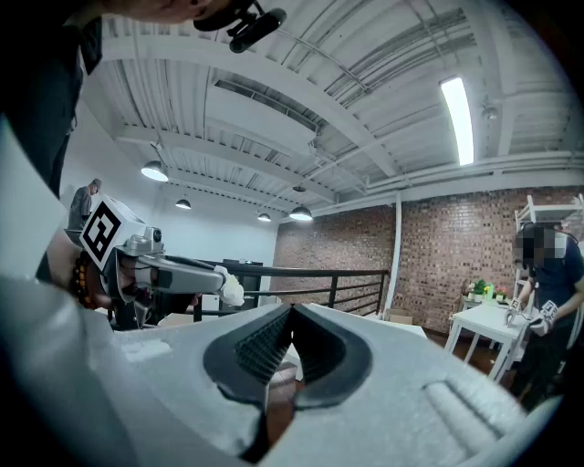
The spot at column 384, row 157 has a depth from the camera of 1985 millimetres.
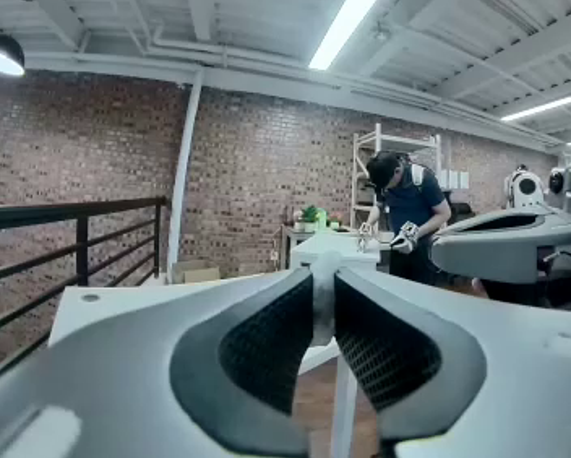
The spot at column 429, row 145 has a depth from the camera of 2447 millimetres.
